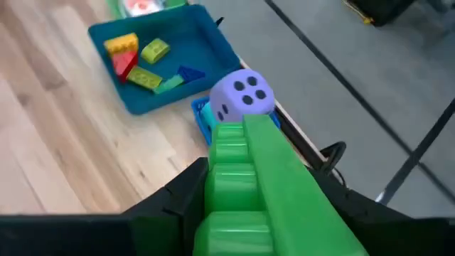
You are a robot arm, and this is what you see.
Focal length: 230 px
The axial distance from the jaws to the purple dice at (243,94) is 25 cm.
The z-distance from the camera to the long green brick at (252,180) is 8 cm.
